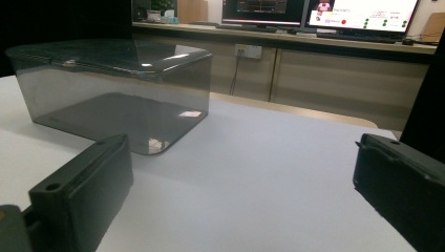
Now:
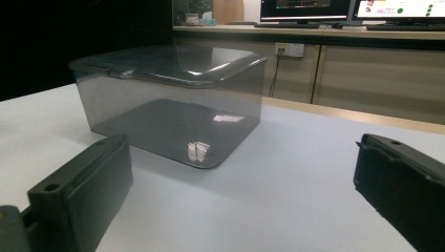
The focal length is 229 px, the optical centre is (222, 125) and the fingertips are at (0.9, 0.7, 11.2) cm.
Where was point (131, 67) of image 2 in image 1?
[75, 56]
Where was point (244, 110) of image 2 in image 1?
[191, 103]
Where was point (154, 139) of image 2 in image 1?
[102, 129]
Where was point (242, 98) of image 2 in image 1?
[190, 91]
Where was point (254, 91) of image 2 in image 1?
[201, 85]
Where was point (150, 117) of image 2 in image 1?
[97, 107]
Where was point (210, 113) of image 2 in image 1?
[159, 105]
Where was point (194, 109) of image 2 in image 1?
[143, 101]
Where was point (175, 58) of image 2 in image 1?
[123, 50]
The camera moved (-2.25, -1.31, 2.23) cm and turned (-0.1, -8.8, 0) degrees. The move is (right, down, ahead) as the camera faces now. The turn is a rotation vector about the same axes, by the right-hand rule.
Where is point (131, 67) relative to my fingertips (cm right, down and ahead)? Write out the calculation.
Same point in image 1: (75, 56)
Lens distortion: small
With the camera's turn undone = (75, 56) rotated by (0.1, 8.8, 0) degrees = (120, 61)
Parallax in x = 120 − 131 = -11 px
Pixels from centre = 120 − 222 = -102 px
Depth = (focal length × move right − pixels from centre × move ahead) ÷ parallax = (229 × (-2.25) − (-102) × 2.23) ÷ (-11) = (-515.25 − (-227.46)) ÷ (-11) = -287.79 ÷ (-11) = 26.2 cm
Right of the camera = (x − centre x) × depth ÷ focal length = (131 − 222) × 26.2 ÷ 229 = -10.4 cm
Down from the camera = (y − centre y) × depth ÷ focal length = (67 − 125) × 26.2 ÷ 229 = -6.6 cm
Offset = (right, down, depth) − fingertips = (-10.4, -6.6, 26.2) − (0.9, 0.7, 11.2) = (-11.3, -7.3, 15.0) cm
Is that point where the fingertips would close? no
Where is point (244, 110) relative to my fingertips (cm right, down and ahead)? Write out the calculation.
Same point in image 1: (191, 103)
Lens distortion: small
With the camera's turn undone = (191, 103) rotated by (0.1, 8.8, 0) degrees = (226, 103)
Parallax in x = 226 − 244 = -18 px
Pixels from centre = 226 − 222 = 4 px
Depth = (focal length × move right − pixels from centre × move ahead) ÷ parallax = (229 × (-2.25) − 4 × 2.23) ÷ (-18) = (-515.25 − 8.92) ÷ (-18) = -524.17 ÷ (-18) = 29.1 cm
Right of the camera = (x − centre x) × depth ÷ focal length = (244 − 222) × 29.1 ÷ 229 = 2.8 cm
Down from the camera = (y − centre y) × depth ÷ focal length = (110 − 125) × 29.1 ÷ 229 = -1.9 cm
Offset = (right, down, depth) − fingertips = (2.8, -1.9, 29.1) − (0.9, 0.7, 11.2) = (1.9, -2.6, 17.9) cm
Is that point where the fingertips would close? no
